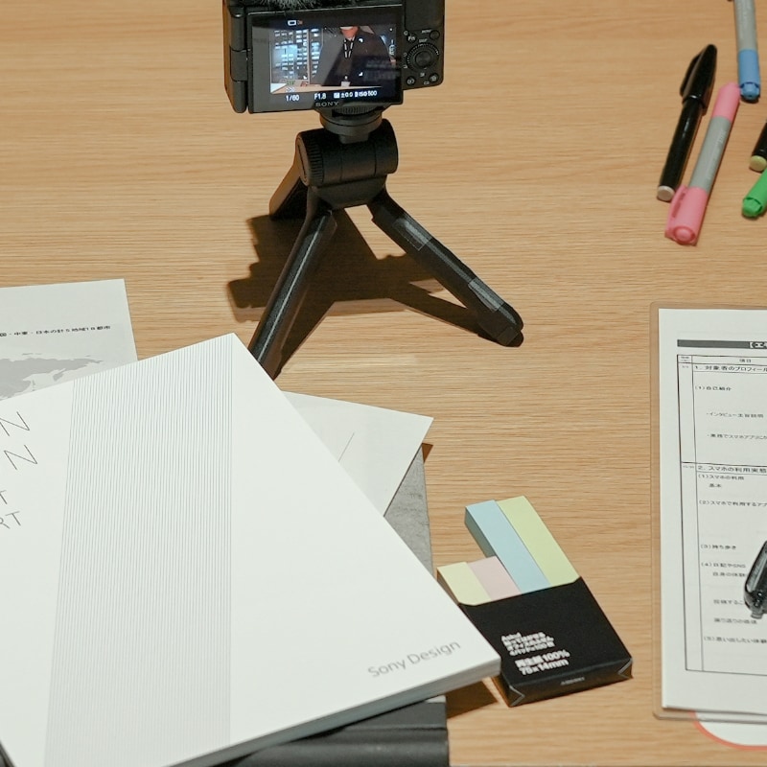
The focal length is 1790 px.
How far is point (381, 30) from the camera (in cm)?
84.6
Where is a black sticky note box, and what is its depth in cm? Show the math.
Location: (551, 641)
Opposite edges: (461, 609), (632, 662)
Span in the image = √((632 - 461)² + (662 - 609)²) = 179 px
Real span ≈ 7.8 cm
Depth = focal length · real span / span in the image = 1790 · 7.8 / 179 = 78.0 cm
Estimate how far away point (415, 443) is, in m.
0.866
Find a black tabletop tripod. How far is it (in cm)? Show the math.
Location: (353, 184)
Opposite edges: (291, 162), (515, 342)
Span in the image = √((515 - 291)² + (342 - 162)²) = 287 px
Real span ≈ 14.6 cm
Depth = focal length · real span / span in the image = 1790 · 14.6 / 287 = 91.1 cm
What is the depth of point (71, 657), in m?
0.756
